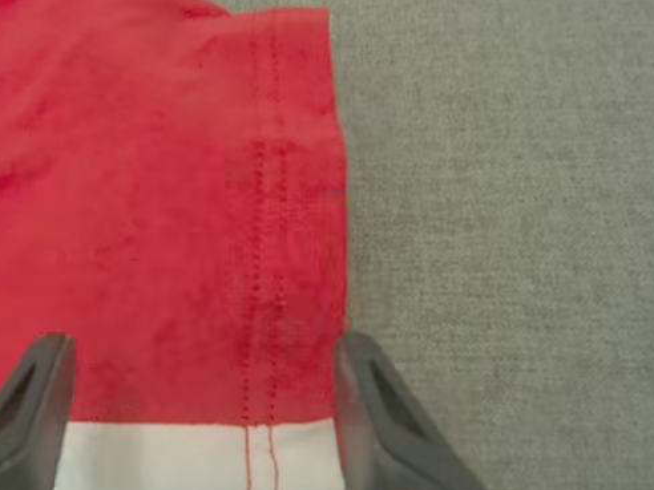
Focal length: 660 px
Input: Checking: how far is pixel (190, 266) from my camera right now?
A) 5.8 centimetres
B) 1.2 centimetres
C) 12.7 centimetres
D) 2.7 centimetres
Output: C
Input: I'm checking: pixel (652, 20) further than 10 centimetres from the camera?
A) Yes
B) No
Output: A
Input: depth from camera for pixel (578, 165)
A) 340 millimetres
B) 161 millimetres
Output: B
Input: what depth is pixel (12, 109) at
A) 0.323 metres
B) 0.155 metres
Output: B
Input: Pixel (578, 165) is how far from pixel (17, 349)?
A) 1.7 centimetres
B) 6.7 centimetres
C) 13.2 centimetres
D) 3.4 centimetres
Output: C
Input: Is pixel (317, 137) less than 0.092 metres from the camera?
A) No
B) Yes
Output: A
